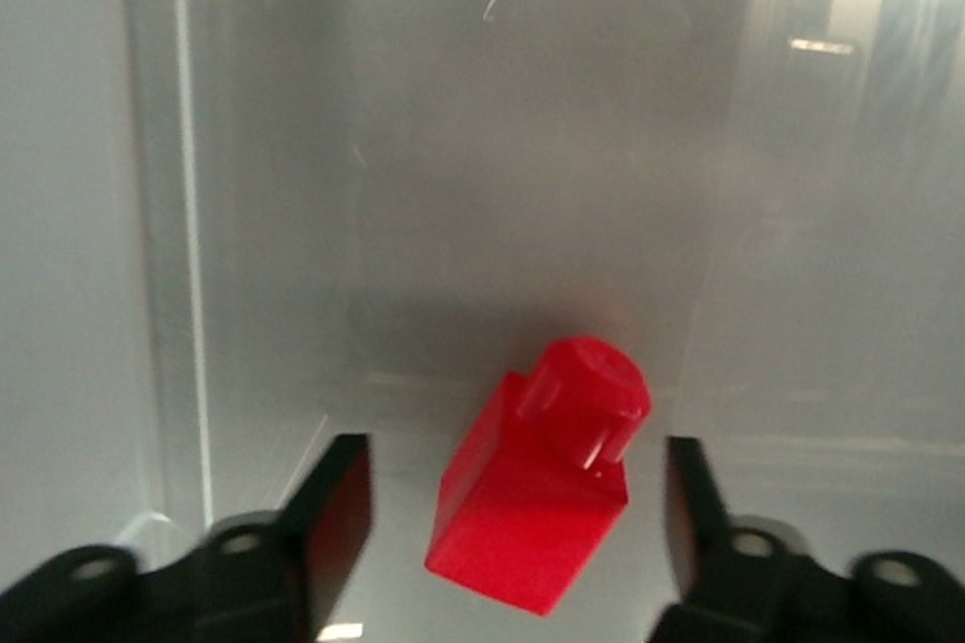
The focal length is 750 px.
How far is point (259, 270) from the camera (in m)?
0.173
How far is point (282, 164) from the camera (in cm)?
16.4
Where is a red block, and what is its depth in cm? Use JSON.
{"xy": [536, 476], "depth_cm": 15.2}
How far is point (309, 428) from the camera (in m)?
0.187
